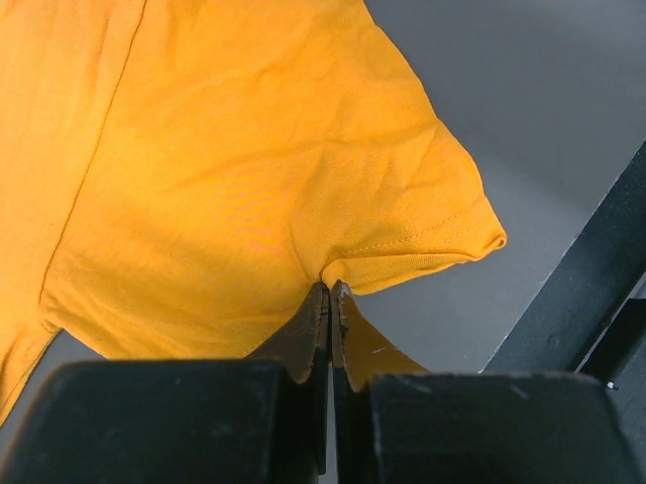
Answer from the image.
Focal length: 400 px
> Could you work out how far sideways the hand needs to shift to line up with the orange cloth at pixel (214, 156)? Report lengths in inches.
left by 1.8 inches
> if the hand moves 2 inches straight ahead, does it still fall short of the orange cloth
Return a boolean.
false
